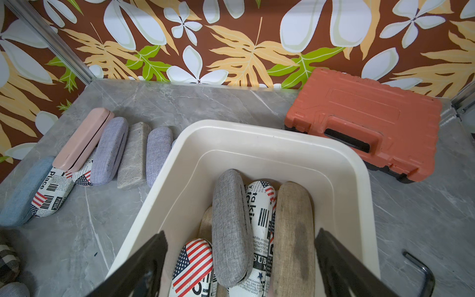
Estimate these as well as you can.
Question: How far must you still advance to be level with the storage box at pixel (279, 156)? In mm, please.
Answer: 143

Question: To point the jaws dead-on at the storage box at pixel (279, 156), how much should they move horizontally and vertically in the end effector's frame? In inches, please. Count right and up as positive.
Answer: [2.3, -1.0]

